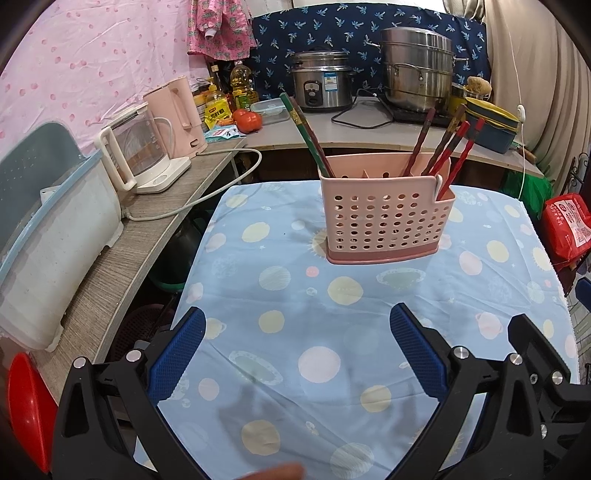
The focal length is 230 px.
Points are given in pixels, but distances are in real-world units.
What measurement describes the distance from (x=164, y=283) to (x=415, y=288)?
2.030 feet

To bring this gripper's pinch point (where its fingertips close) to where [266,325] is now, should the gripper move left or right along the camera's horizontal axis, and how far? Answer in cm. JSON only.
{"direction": "left", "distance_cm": 3.9}

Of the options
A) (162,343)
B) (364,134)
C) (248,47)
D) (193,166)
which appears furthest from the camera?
(248,47)

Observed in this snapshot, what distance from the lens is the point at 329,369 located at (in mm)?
232

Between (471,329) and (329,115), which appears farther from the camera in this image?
(329,115)

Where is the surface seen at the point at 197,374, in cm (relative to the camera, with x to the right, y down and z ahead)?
(-12.9, 17.7, 24.0)

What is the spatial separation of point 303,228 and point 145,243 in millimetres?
292

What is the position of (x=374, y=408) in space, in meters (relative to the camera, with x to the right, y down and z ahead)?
(0.086, 0.186, 0.188)

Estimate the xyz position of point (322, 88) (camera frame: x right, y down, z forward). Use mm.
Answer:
(100, -569, 712)

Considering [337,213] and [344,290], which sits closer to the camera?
[337,213]

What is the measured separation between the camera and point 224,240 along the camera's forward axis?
1.363 ft

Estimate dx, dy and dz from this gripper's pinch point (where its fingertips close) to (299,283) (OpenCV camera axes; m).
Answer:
(0.005, 0.028, 0.194)

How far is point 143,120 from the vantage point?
396mm

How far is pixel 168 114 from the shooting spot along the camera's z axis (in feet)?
1.555

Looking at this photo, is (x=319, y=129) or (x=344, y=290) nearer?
(x=344, y=290)

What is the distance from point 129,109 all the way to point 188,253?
425mm

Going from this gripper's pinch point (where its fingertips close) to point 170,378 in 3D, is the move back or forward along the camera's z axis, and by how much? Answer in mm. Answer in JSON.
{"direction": "back", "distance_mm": 64}

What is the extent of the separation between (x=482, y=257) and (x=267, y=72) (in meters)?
1.218

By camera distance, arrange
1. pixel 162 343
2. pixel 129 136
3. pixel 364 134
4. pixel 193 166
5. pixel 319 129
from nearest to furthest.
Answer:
1. pixel 162 343
2. pixel 129 136
3. pixel 193 166
4. pixel 364 134
5. pixel 319 129

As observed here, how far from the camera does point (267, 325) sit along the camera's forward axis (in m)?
0.283

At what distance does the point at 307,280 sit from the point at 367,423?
21.3cm

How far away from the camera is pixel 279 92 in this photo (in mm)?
1050

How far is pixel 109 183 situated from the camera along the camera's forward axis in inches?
13.05

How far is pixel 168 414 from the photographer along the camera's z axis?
0.197 meters

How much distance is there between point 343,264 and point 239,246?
183mm

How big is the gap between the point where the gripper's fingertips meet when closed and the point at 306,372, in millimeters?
159

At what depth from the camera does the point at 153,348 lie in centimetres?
6.9
